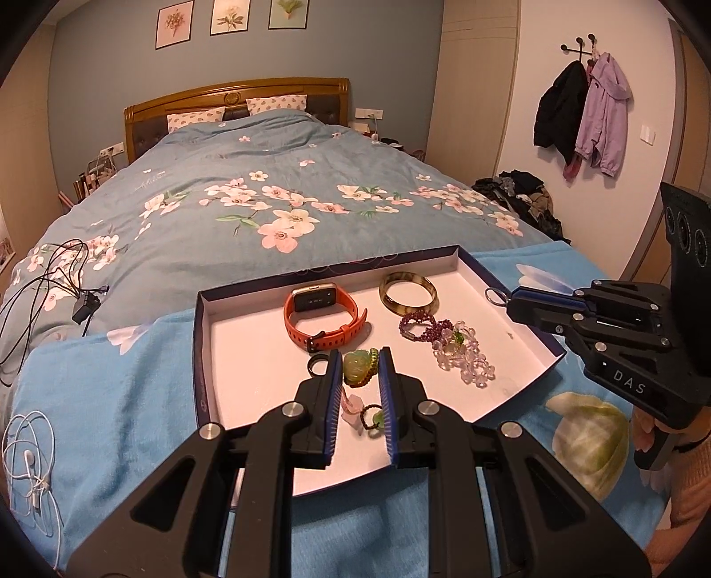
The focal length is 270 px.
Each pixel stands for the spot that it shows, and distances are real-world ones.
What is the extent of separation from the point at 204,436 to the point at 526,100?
211.6cm

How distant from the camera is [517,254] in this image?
1.284 ft

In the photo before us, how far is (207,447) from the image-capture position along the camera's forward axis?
0.189 ft

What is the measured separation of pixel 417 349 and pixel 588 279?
15.03 inches

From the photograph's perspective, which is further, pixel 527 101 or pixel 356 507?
pixel 527 101

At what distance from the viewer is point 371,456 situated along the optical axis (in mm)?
159

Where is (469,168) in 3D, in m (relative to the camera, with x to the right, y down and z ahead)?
(0.917, -0.973, 1.978)

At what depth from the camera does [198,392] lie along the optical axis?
15.2cm

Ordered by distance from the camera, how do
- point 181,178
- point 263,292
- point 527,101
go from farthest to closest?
point 527,101, point 181,178, point 263,292

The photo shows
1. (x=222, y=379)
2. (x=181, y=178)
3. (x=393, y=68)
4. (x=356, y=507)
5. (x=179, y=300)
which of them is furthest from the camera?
(x=393, y=68)

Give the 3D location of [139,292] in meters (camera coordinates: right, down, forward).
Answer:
(-0.342, 0.009, 0.327)

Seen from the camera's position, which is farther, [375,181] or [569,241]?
[569,241]

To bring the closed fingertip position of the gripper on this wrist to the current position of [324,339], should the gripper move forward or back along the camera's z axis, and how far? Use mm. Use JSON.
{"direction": "forward", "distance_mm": 84}

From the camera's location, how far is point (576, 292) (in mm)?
138

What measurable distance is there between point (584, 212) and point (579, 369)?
1.52 metres

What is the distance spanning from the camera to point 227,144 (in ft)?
3.65

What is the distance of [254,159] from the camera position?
0.95m

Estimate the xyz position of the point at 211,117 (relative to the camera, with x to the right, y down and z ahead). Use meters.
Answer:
(-1.012, -1.168, 1.418)

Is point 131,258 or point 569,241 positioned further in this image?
point 569,241

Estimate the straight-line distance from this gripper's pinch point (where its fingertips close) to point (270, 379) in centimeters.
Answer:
10.3

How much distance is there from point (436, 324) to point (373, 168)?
90.1cm

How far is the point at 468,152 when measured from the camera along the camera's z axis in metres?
1.93

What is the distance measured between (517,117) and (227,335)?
2.07m

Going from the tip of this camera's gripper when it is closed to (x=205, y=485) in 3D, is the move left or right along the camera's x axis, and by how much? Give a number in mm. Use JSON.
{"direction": "left", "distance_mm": 37}

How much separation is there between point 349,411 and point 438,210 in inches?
26.04

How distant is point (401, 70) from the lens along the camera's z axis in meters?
1.83

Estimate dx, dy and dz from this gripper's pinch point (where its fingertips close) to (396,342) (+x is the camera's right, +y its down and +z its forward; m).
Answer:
(0.034, 0.014, 0.108)
